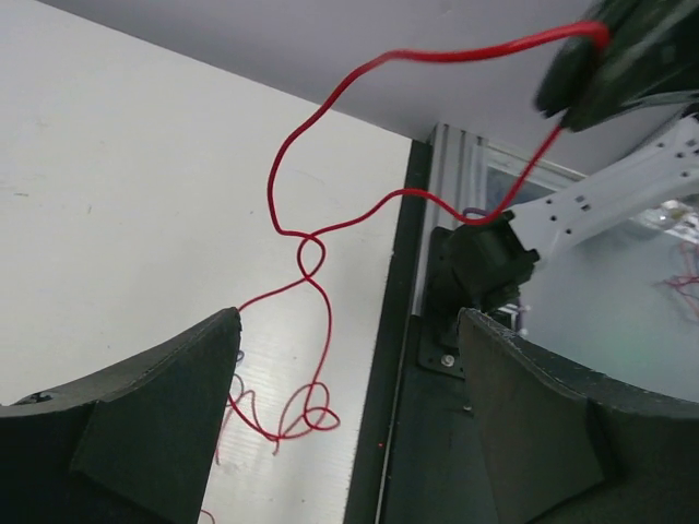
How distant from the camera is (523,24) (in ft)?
1.796

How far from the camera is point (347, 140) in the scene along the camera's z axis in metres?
0.625

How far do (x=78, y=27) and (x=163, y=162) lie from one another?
253mm

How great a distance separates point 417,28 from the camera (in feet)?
1.899

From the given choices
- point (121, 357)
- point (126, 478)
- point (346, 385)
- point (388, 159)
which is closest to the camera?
point (126, 478)

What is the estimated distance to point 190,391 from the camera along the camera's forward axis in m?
0.103

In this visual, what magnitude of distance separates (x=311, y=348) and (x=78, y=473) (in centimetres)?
41.0

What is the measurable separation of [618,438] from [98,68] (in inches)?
27.03

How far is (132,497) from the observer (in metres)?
0.076

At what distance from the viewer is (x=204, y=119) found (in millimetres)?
569

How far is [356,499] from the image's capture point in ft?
1.360

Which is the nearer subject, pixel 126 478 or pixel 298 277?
pixel 126 478

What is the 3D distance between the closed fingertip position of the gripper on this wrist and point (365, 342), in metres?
0.346

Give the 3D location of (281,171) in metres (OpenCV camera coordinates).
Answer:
(-0.094, -0.128, 0.565)

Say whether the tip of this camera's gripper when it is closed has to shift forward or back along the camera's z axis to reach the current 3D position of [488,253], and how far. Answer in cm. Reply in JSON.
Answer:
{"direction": "forward", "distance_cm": 26.6}

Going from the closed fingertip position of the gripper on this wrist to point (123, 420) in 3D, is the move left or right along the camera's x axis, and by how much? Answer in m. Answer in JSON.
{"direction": "left", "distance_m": 0.038}

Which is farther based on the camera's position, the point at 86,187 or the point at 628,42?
the point at 86,187

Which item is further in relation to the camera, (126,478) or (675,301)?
(675,301)

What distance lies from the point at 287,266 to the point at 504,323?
0.283m

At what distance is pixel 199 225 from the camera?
0.496 metres

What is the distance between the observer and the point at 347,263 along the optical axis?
529 mm

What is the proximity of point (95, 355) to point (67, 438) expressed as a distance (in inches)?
15.96

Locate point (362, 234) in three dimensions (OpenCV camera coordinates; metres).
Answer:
(0.012, -0.045, 0.556)

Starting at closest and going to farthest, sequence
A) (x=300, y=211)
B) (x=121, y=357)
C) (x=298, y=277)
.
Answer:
1. (x=121, y=357)
2. (x=298, y=277)
3. (x=300, y=211)

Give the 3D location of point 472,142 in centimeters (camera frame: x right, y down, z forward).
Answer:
(19.5, -20.5, 69.5)

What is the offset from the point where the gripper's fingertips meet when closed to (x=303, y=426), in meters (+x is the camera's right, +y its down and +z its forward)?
(-0.048, 0.140, 0.278)

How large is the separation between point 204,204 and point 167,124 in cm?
13.0
